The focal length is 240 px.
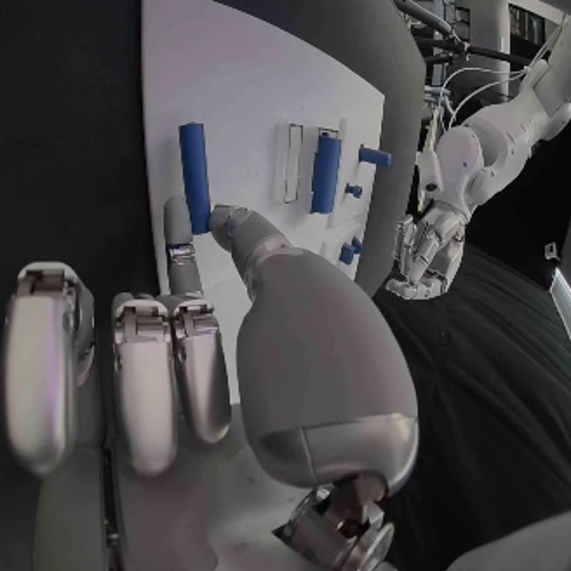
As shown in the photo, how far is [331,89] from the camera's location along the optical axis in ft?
0.725

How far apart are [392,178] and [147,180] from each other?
0.522 metres

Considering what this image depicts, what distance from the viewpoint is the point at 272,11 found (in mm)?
136

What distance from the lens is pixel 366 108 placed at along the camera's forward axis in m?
0.296

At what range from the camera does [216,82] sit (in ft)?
0.411

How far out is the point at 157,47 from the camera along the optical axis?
0.288 ft

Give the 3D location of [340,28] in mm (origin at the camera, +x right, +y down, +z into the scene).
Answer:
(77, -230, 207)

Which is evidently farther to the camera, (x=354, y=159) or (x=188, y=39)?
(x=354, y=159)

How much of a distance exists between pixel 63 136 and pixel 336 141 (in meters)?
0.207

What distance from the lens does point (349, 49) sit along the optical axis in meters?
0.231

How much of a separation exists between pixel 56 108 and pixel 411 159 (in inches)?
29.68

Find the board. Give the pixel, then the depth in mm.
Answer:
[255,82], 149 mm

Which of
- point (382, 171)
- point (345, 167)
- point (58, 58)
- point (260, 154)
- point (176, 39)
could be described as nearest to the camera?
point (58, 58)

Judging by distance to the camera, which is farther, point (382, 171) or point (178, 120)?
point (382, 171)

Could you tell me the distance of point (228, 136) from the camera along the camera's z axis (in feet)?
0.486

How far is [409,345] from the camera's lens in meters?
1.064

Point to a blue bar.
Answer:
(194, 167)

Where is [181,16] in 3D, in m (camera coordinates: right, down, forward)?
(-0.052, -0.126, 0.090)

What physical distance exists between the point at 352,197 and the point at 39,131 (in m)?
0.344
